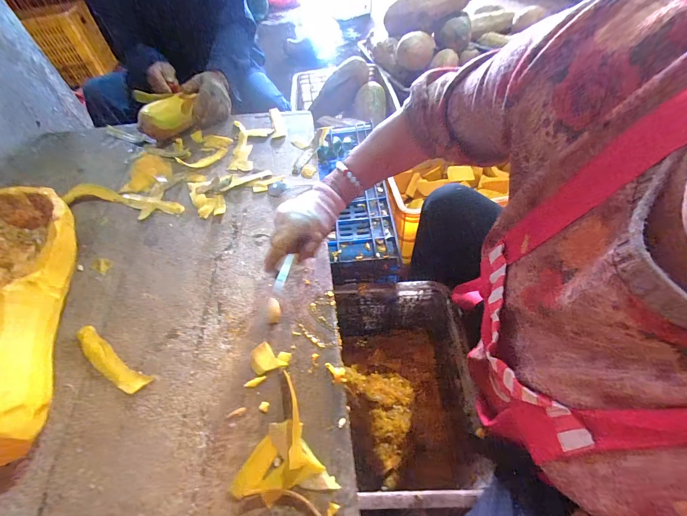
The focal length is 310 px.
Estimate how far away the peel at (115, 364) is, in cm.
44.5
